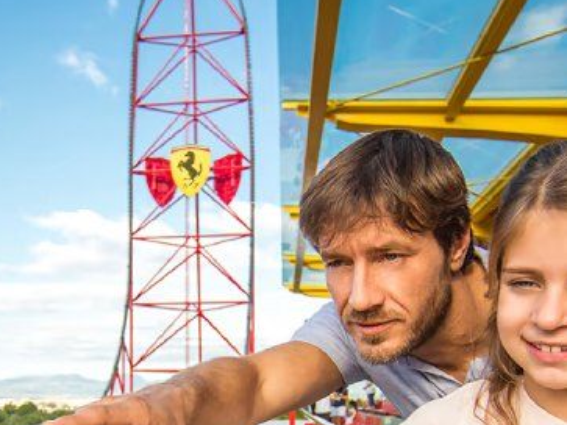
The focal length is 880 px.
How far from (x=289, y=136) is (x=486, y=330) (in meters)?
6.70

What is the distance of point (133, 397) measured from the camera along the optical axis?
3.41ft

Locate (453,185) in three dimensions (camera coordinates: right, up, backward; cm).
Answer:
(31, 5, -168)

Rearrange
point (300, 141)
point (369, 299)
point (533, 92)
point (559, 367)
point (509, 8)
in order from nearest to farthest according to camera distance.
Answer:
point (559, 367), point (369, 299), point (509, 8), point (533, 92), point (300, 141)

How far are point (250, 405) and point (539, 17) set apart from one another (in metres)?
4.36

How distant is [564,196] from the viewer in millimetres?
1215

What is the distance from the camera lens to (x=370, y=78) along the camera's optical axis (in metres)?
6.10

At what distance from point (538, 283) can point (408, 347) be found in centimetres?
40

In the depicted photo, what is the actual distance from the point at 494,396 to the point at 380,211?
46 centimetres

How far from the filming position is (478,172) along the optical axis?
8959mm

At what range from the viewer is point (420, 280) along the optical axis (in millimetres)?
1596

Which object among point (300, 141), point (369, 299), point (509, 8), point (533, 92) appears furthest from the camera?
point (300, 141)

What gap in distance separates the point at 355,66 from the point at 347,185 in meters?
4.43

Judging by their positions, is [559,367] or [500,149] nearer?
[559,367]

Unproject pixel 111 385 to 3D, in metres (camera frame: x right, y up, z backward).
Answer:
(-4.78, -4.82, -23.92)

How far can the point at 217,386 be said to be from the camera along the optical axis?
1.50 meters

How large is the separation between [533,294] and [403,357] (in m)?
0.59

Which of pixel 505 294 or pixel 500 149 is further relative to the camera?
pixel 500 149

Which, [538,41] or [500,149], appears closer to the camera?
[538,41]

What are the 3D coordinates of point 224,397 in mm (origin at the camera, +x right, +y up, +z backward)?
(-102, -321, -1507)

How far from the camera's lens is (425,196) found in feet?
5.30

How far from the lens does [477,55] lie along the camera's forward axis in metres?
5.63

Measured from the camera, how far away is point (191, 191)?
18.2 meters
